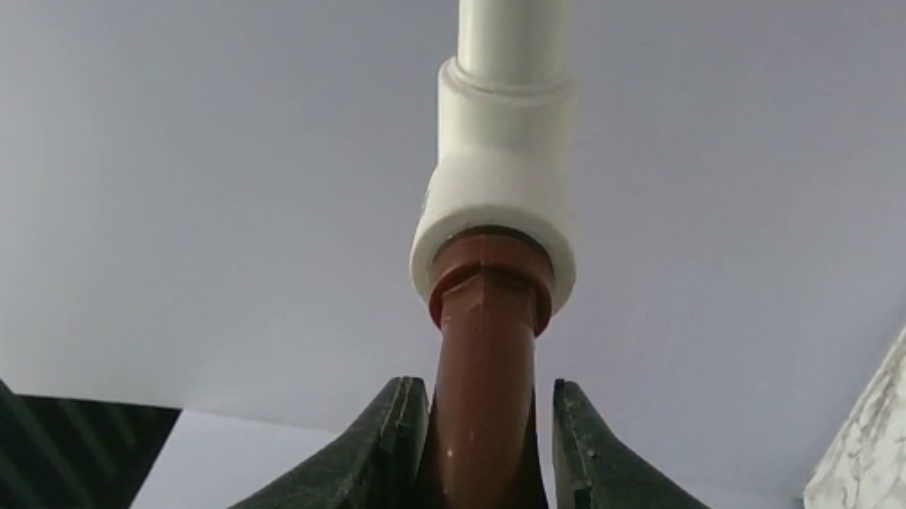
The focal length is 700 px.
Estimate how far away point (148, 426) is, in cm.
286.5
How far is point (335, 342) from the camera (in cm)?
88.5
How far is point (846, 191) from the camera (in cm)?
63.8
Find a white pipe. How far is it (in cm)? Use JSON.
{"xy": [508, 93], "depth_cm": 14.6}
